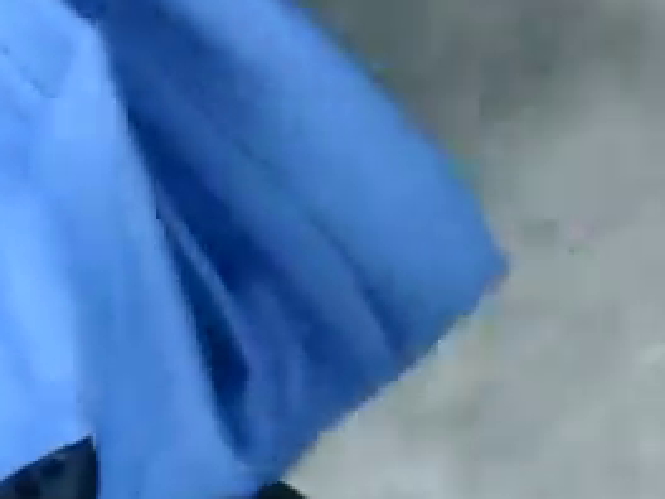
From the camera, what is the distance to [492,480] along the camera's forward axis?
0.577 feet

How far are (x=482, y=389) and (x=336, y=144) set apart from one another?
5.5 cm

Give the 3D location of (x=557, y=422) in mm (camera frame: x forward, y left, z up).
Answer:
(171, -33, -26)

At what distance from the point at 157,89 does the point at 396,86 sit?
0.043 meters

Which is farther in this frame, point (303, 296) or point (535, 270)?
point (535, 270)

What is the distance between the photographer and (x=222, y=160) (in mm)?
139

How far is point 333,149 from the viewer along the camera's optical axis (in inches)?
5.37

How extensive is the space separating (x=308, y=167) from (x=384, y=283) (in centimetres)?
1.7

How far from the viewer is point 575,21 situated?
0.527 feet

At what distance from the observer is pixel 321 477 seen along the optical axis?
18.4cm

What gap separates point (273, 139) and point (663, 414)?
0.071 meters

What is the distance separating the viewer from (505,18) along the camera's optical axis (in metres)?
0.163

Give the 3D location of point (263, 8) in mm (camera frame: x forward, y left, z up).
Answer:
(132, 8, 27)

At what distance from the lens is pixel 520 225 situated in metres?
0.168

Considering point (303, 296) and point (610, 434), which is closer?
point (303, 296)

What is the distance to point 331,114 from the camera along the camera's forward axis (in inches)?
5.30

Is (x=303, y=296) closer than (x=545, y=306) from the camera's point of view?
Yes

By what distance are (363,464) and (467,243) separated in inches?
2.24

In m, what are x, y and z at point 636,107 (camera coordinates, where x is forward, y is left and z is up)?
(0.160, -0.040, 0.019)

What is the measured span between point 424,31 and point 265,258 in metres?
0.046

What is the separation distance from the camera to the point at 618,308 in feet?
0.544
